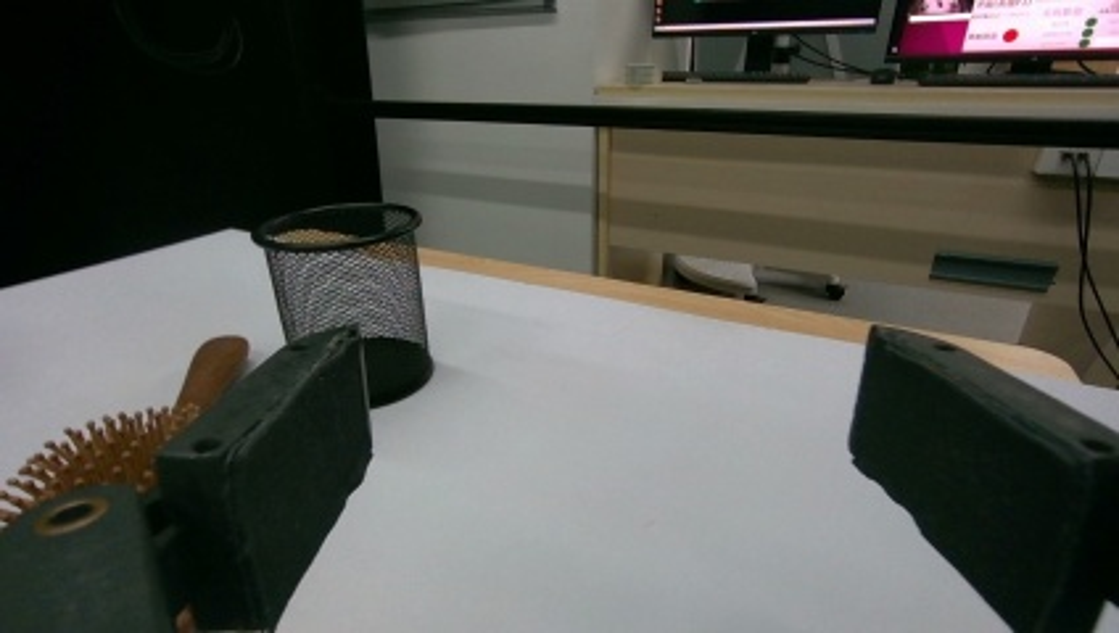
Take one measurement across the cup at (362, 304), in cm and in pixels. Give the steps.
Real size ≈ 7.4 cm
Edge pixels: (278, 310), (420, 300)
Size in the image = √((420 - 278)² + (310 - 300)²) = 142 px
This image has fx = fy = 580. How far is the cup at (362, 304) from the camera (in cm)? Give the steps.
Depth = focal length · real size / size in the image = 580 · 7.4 / 142 = 30.2 cm
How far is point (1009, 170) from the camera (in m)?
1.134
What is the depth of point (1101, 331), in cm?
117.1
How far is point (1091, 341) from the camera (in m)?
1.181
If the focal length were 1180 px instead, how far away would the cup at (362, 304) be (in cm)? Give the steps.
Depth = focal length · real size / size in the image = 1180 · 7.4 / 142 = 61.5 cm
